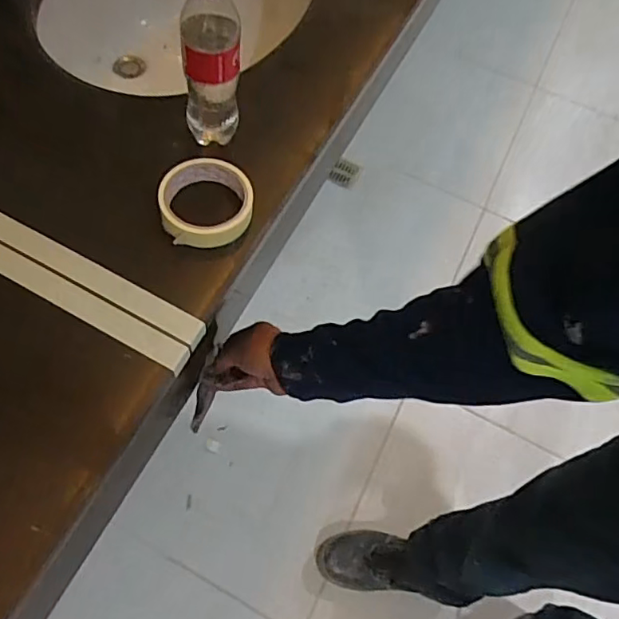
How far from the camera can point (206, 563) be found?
1149 mm

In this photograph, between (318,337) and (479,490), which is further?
(479,490)

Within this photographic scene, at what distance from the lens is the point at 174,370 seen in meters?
0.477

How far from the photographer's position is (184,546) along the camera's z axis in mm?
1151

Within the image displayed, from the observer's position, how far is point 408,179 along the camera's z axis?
1.705m

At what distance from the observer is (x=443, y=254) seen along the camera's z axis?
5.132 feet

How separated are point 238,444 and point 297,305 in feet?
1.308

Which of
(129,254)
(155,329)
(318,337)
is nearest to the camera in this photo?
(155,329)

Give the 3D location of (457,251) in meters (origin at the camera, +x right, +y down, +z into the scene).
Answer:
(0.415, -0.165, 1.572)

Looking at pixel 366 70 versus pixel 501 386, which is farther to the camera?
pixel 366 70

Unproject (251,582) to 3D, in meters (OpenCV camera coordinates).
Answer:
(-0.121, 0.563, 1.149)

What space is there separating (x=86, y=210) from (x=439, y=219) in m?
1.206

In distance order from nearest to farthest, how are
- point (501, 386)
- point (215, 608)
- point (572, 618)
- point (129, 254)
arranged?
point (501, 386) → point (129, 254) → point (572, 618) → point (215, 608)

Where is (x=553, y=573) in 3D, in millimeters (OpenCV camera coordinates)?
(320, 347, 758)

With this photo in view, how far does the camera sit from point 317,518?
4.009ft

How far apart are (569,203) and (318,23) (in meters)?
0.482

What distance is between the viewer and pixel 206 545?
3.810ft

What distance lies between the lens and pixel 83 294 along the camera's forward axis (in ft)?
1.600

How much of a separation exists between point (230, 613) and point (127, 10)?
1140 millimetres

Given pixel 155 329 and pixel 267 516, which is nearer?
pixel 155 329

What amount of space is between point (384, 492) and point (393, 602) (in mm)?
212

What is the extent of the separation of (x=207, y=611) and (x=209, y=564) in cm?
8.6

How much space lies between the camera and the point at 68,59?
33.48 inches
